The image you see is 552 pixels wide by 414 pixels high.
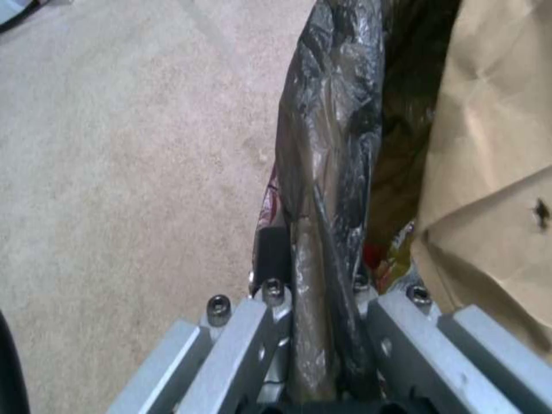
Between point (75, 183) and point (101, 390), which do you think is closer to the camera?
point (101, 390)

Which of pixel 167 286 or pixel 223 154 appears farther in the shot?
pixel 223 154

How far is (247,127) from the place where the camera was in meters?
0.650

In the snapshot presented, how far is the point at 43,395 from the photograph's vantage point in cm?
44.0

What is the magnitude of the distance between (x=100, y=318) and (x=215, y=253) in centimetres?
21.5

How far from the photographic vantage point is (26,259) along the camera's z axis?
53.8cm

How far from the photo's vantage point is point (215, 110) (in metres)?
0.679

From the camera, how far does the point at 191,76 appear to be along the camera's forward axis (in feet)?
2.407

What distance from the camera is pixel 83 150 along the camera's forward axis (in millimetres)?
646

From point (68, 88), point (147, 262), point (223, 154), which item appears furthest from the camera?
point (68, 88)

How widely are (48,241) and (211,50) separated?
0.521m

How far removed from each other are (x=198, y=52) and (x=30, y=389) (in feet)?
2.173

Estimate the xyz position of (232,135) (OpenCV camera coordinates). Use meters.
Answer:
(-0.098, -0.128, 0.643)

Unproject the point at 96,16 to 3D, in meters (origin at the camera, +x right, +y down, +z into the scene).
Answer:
(-0.575, -0.466, 0.884)

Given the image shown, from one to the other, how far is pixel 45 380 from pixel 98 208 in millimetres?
249

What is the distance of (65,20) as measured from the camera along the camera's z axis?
2.902 feet

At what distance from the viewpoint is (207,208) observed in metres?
0.567
